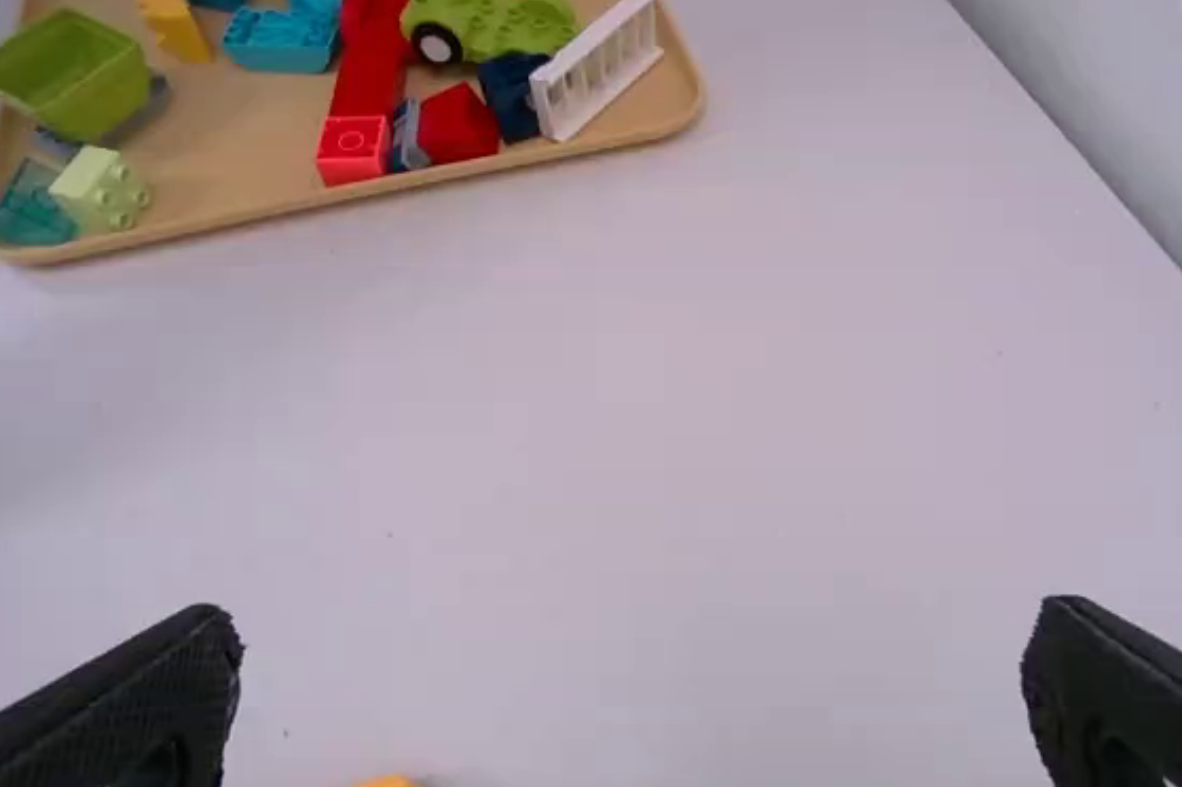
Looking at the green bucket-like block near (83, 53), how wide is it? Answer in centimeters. approximately 7.2 cm
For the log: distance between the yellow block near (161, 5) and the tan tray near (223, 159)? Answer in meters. approximately 0.106 m
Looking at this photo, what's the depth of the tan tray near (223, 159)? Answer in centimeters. approximately 44.4 cm
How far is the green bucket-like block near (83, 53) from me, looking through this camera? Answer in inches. approximately 17.7 in
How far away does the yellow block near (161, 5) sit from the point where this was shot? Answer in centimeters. approximately 46.5 cm
